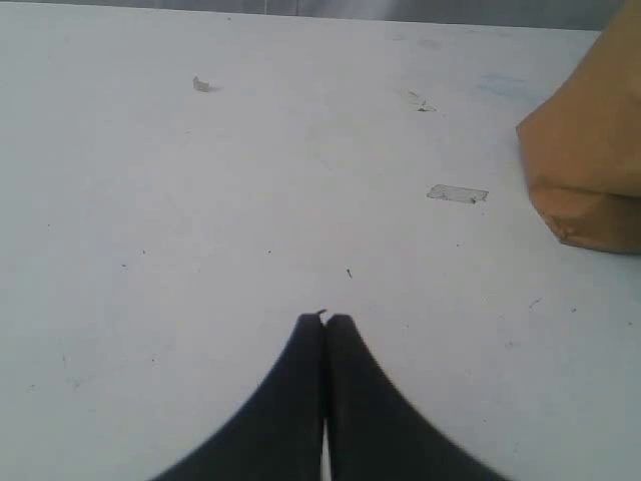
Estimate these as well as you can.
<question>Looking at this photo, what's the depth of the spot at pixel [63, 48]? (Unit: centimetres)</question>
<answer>52.0 centimetres</answer>
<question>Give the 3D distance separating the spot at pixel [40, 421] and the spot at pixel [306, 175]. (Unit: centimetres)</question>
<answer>24.7 centimetres</answer>
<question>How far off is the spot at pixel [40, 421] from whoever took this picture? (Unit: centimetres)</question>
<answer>23.1 centimetres</answer>
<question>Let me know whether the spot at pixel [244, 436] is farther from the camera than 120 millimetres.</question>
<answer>no</answer>
